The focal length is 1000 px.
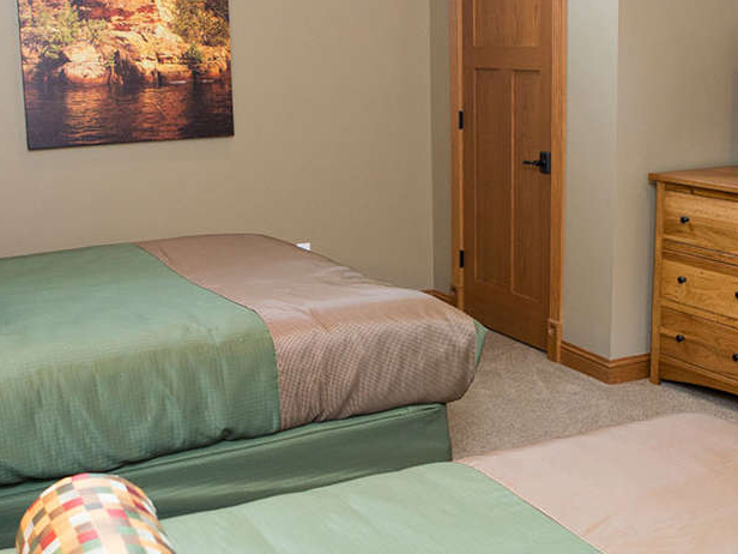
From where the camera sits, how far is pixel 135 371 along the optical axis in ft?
9.11

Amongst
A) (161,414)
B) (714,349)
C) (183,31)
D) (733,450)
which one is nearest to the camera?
(733,450)

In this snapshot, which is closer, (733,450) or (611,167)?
(733,450)

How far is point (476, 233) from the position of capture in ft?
17.3

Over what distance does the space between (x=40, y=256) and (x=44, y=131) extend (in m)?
0.90

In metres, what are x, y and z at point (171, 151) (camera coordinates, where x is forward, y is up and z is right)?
(4.92, 0.62, -0.97)

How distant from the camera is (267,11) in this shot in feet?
16.5

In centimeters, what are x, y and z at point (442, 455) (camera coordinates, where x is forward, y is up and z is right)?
(333, -59, 24)

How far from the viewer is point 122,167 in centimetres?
483

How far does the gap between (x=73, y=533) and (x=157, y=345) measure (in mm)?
1621

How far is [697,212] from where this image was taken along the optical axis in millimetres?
4050

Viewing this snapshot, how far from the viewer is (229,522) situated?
1746 mm

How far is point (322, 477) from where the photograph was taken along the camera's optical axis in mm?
3108

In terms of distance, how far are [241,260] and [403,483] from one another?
2.07m

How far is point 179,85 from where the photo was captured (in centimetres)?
487

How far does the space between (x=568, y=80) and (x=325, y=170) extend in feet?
4.81

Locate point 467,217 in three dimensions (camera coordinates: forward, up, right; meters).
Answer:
(5.33, 0.32, 0.53)

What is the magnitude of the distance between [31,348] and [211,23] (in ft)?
8.50

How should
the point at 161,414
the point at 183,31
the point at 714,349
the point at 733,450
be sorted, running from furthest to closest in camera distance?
the point at 183,31 → the point at 714,349 → the point at 161,414 → the point at 733,450

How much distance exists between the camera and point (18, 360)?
2.68 m

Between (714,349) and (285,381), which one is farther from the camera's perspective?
(714,349)

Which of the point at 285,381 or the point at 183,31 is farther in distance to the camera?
the point at 183,31

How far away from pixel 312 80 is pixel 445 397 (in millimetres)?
2474
